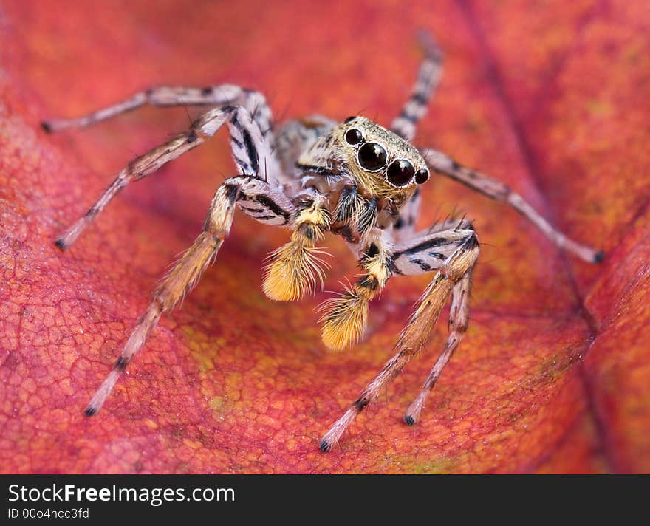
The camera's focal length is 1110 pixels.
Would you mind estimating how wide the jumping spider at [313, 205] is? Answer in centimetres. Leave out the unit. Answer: 1.2
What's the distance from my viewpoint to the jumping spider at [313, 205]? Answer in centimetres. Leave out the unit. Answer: 2.3
